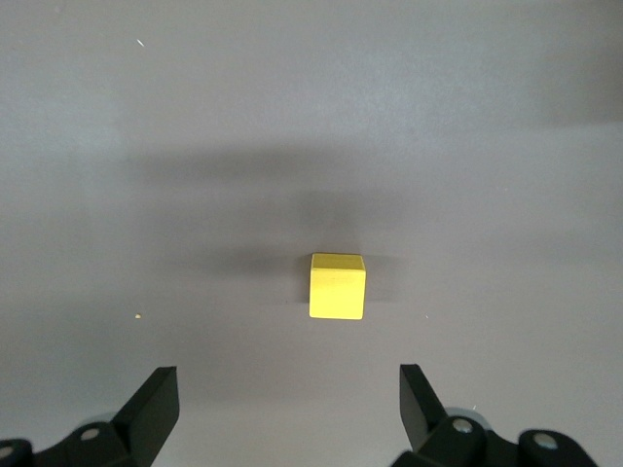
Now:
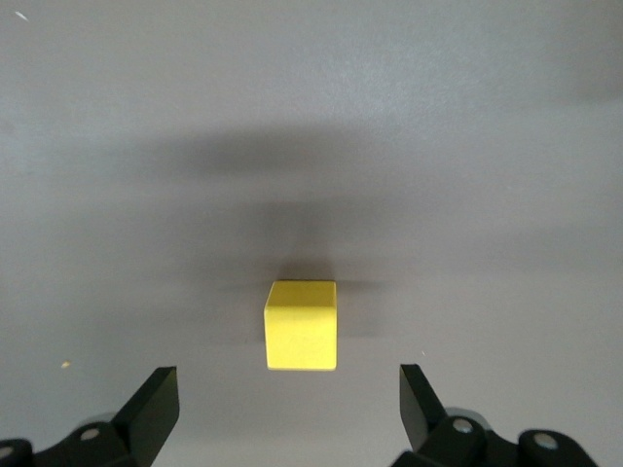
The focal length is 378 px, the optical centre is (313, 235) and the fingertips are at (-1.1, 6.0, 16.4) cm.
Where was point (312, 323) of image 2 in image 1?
[346, 282]
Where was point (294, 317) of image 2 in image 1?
[333, 277]
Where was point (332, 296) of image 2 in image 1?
[361, 264]
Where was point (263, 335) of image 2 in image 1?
[307, 290]
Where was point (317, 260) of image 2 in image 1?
[348, 238]
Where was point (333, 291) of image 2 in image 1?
[361, 261]
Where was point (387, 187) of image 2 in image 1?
[404, 185]
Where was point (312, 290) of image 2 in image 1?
[346, 259]
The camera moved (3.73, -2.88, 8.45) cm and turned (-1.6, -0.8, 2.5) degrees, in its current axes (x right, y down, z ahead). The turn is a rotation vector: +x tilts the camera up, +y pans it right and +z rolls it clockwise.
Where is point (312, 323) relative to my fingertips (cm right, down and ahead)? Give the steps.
Same point in image 1: (346, 282)
Lens distortion: small
Without the rotation = (346, 282) rotated by (1.6, 0.8, -2.5) degrees = (353, 270)
Shift in y = 270 − 323 = -53 px
Pixels from centre = 270 − 235 = 35 px
Depth = (focal length × move down − pixels from centre × move ahead) ÷ shift = (378 × (-2.88) − 35 × 8.45) ÷ (-53) = (-1088.64 − 295.75) ÷ (-53) = -1384.39 ÷ (-53) = 26.1 cm
Right of the camera = (x − centre x) × depth ÷ focal length = (312 − 313) × 26.1 ÷ 378 = -0.1 cm
Down from the camera = (y − centre y) × depth ÷ focal length = (323 − 235) × 26.1 ÷ 378 = 6.1 cm
Offset = (right, down, depth) − fingertips = (-0.1, 6.1, 26.1) − (-1.1, 6.0, 16.4) = (1.0, 0.1, 9.7) cm
Between the fingers? no
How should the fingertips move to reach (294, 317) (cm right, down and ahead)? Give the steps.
Same point in image 1: (333, 277)
Lens distortion: small
Without the rotation = (333, 277) rotated by (1.6, 0.8, -2.5) degrees = (340, 265)
Shift in y = 265 − 317 = -52 px
Pixels from centre = 265 − 235 = 30 px
Depth = (focal length × move down − pixels from centre × move ahead) ÷ shift = (378 × (-2.88) − 30 × 8.45) ÷ (-52) = (-1088.64 − 253.5) ÷ (-52) = -1342.14 ÷ (-52) = 25.8 cm
Right of the camera = (x − centre x) × depth ÷ focal length = (294 − 313) × 25.8 ÷ 378 = -1.3 cm
Down from the camera = (y − centre y) × depth ÷ focal length = (317 − 235) × 25.8 ÷ 378 = 5.6 cm
Offset = (right, down, depth) − fingertips = (-1.3, 5.6, 25.8) − (-1.1, 6.0, 16.4) = (-0.2, -0.4, 9.4) cm
Between the fingers? no
